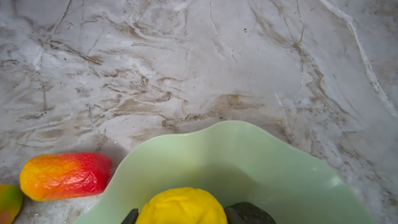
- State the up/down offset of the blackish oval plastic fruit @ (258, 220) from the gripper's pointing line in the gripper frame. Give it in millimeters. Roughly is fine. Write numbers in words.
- Down: twenty-one millimetres.
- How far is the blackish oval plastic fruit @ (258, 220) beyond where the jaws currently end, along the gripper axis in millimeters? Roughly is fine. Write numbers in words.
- Ten millimetres.
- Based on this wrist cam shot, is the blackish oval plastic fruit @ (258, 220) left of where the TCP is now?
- Nope.
